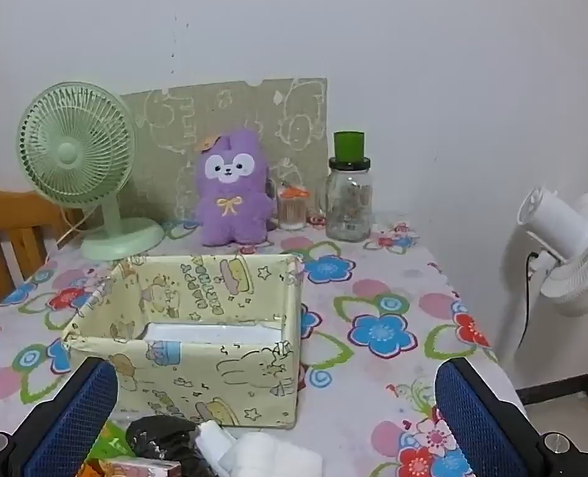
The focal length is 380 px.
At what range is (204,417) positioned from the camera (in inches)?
11.68

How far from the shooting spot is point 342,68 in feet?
2.25

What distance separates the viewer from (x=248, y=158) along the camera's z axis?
0.69m

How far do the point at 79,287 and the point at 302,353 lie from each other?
382mm

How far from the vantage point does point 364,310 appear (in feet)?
1.55

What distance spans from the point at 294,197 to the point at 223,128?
209 millimetres

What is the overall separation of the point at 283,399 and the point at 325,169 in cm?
55.5

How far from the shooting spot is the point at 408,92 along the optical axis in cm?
70.3

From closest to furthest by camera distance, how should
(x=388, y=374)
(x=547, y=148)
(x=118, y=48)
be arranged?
(x=388, y=374) < (x=118, y=48) < (x=547, y=148)

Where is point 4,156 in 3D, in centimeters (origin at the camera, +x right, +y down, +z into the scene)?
(-70.4, -20.9, 72.2)

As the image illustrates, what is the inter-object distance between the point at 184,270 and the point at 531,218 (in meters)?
0.63

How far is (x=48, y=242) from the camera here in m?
0.81

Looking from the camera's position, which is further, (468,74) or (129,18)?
(468,74)

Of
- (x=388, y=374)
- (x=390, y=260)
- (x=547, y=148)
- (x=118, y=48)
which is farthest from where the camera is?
(x=547, y=148)

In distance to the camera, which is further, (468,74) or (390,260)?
(468,74)

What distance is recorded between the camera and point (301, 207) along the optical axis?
2.349 ft

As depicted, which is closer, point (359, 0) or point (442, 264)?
point (359, 0)

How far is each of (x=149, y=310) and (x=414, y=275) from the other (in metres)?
0.37

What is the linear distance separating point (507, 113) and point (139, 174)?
810mm

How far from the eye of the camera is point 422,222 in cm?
80.7

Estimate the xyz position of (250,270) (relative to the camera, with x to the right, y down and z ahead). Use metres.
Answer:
(-0.046, 0.034, 0.403)

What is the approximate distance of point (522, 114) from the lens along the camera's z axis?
27.94 inches

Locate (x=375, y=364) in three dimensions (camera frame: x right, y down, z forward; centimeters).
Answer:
(8.5, 13.1, 37.7)
